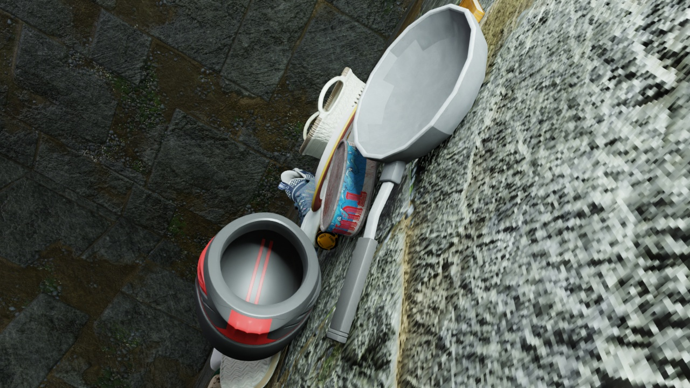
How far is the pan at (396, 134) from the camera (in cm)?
49.9
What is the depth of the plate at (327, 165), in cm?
83.4
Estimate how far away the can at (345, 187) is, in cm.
68.0
